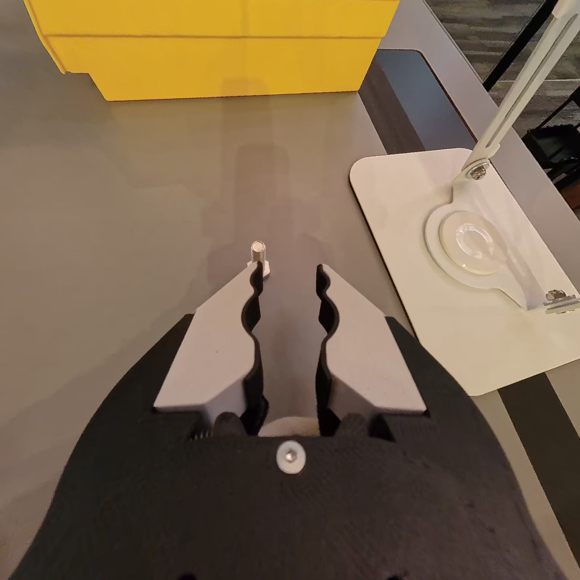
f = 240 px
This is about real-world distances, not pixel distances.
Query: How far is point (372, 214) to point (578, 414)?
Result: They're about 0.218 meters apart.
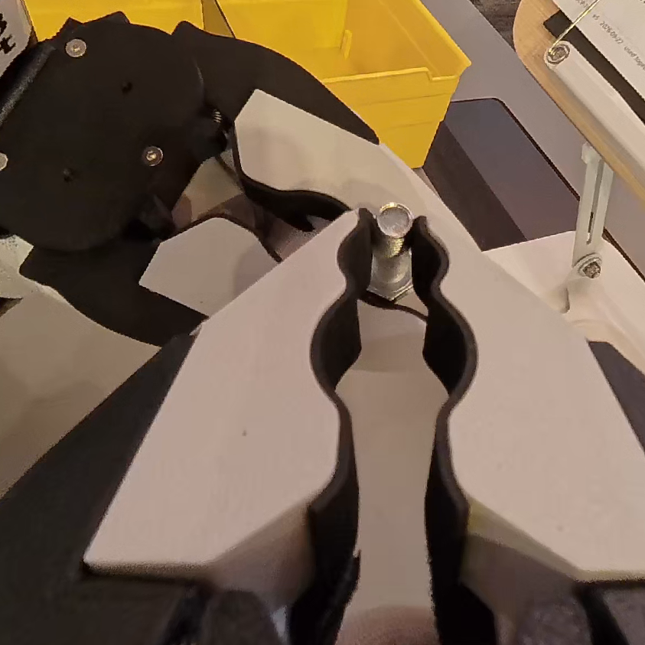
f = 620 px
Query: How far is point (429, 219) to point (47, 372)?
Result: They're about 0.305 meters apart.
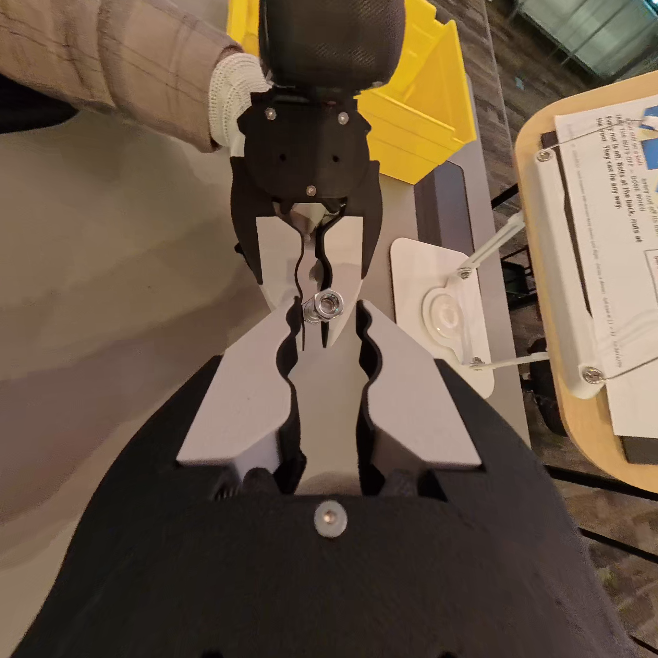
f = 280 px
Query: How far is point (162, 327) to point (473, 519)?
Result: They're about 0.270 meters apart.
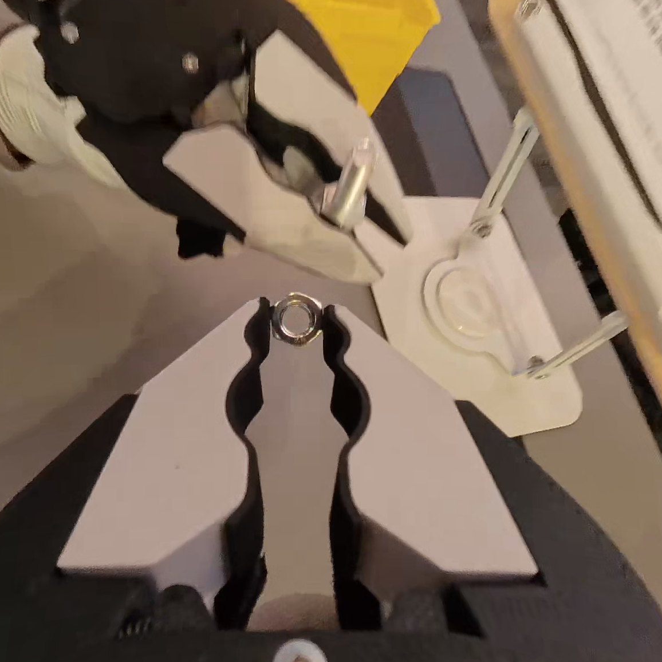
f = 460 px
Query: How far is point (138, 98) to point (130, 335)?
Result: They're about 0.170 meters apart.
